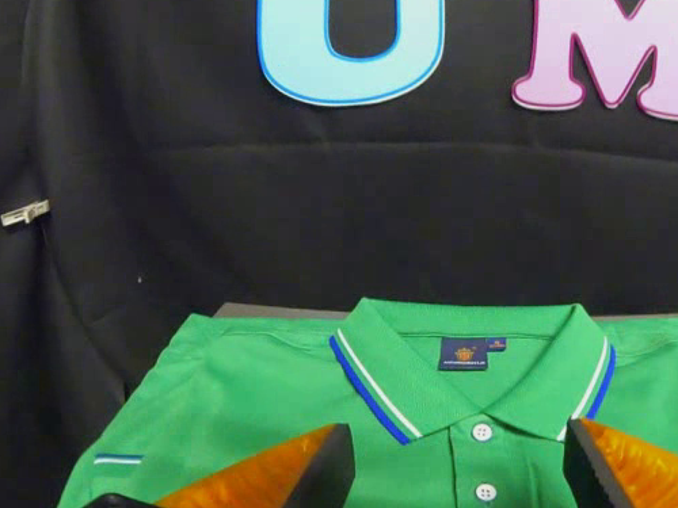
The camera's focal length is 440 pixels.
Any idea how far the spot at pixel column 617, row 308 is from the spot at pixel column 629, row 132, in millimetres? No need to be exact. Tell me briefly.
391 mm or so.

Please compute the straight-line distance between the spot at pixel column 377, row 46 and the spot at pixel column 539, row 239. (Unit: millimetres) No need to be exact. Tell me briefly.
roughly 443 mm

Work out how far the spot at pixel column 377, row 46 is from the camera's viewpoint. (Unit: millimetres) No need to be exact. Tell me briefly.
About 560 mm from the camera.

